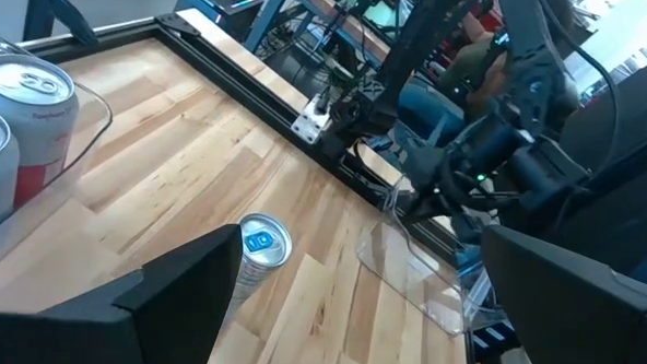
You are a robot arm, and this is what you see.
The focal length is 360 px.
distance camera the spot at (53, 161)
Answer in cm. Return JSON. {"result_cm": 31.2}
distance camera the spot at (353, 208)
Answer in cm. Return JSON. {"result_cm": 63.9}
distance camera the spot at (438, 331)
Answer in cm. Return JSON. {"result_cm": 56.0}
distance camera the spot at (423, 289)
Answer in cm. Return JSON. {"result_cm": 60.7}
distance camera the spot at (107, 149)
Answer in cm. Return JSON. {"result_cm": 42.5}
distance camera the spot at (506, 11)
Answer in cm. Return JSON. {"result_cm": 42.9}
